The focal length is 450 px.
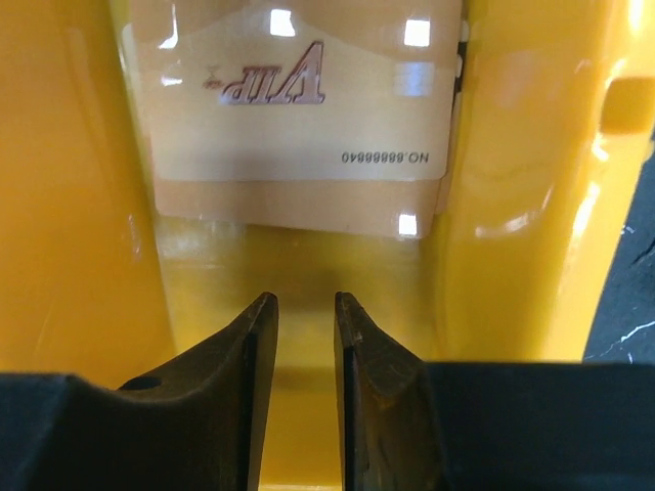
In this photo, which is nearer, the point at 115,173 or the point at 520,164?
the point at 520,164

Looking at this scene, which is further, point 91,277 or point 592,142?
point 91,277

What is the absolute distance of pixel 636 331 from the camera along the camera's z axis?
0.535 feet

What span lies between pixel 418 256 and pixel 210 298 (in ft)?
0.247

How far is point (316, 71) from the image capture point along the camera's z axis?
0.118 metres

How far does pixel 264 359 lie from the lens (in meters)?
0.120

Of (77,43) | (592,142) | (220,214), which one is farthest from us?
(220,214)

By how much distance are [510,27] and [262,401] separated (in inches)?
4.22

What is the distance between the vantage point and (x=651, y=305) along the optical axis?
6.24 inches

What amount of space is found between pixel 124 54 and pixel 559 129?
112mm

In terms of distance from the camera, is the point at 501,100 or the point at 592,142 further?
the point at 501,100

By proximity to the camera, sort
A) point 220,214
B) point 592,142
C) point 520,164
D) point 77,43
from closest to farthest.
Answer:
point 592,142 < point 520,164 < point 77,43 < point 220,214

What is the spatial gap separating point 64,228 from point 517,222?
0.105 meters

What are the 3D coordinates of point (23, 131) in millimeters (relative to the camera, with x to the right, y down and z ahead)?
(-66, -25, 95)

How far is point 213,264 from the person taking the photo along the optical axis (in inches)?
6.08

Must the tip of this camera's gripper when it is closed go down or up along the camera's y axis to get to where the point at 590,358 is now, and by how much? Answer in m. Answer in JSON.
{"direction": "down", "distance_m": 0.024}

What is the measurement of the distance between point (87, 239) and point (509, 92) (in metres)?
0.109

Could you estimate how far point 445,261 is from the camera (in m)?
0.140

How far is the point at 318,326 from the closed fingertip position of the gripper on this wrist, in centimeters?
2.0

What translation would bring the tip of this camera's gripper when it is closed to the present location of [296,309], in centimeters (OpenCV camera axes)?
(-0.3, 0.4, 1.3)

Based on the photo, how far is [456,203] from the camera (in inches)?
5.02

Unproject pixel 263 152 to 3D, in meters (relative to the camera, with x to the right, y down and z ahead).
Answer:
(-0.018, -0.027, 0.128)

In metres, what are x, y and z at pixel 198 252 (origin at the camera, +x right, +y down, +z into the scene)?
(-0.044, 0.002, 0.152)

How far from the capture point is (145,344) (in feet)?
0.481

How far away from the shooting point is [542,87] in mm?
77

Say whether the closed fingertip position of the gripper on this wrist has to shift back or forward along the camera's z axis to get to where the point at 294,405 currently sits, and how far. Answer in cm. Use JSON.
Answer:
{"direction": "forward", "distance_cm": 2.0}

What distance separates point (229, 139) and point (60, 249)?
0.052 m
